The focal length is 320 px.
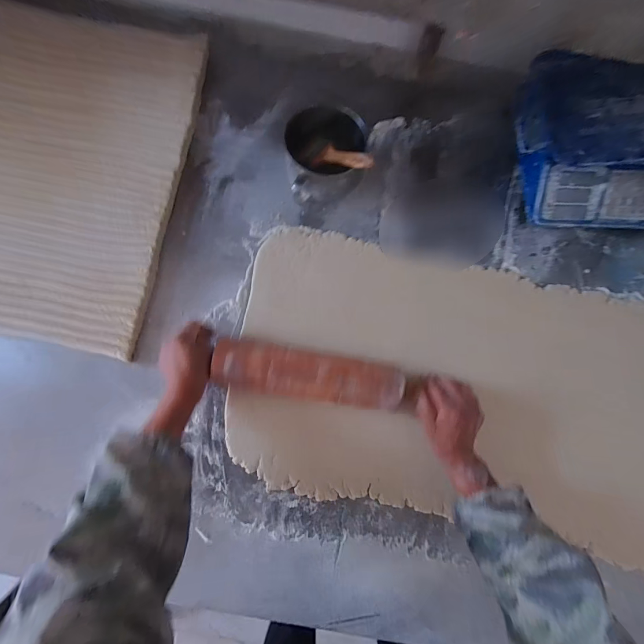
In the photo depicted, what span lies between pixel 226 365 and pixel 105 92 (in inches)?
20.71

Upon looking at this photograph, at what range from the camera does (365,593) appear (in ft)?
1.64

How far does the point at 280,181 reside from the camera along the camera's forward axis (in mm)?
625

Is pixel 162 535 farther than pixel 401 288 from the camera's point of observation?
No

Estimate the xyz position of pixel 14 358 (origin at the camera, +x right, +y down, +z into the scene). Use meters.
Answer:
(-0.510, 0.061, 0.538)

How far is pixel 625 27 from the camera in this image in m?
0.36

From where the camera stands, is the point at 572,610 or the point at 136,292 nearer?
the point at 572,610

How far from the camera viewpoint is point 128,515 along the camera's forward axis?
317 mm

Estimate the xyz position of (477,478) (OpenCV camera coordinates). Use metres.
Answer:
(0.218, 0.220, 0.455)

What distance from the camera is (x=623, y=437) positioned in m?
0.61

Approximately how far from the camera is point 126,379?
1.772ft

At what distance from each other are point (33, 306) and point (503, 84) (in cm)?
97.6

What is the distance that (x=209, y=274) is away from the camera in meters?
0.58

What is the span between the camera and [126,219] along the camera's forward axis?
1.839 ft

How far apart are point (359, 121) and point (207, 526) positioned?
70.5 cm

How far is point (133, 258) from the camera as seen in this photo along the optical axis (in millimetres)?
555

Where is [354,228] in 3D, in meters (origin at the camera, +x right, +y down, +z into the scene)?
(0.061, -0.179, 0.615)

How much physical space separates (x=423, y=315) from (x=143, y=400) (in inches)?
20.16

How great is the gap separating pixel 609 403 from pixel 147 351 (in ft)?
2.81

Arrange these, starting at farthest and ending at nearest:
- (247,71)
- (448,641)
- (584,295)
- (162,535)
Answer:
(247,71) → (584,295) → (448,641) → (162,535)

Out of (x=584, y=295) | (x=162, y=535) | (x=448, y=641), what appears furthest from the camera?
(x=584, y=295)

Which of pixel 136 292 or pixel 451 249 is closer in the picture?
pixel 136 292

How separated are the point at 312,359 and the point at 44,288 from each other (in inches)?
17.97
